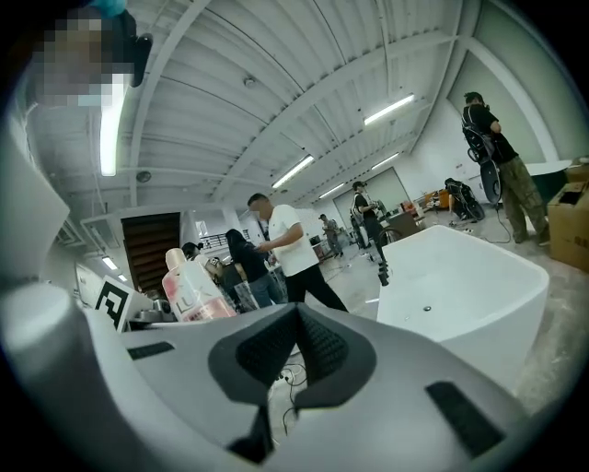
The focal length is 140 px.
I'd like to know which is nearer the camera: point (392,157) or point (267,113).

Point (267,113).

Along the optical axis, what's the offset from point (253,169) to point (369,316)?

-1.57 m.

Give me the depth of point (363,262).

3.28 m.

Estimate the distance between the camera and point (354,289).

2.12 m.

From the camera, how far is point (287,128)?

2.14 m.

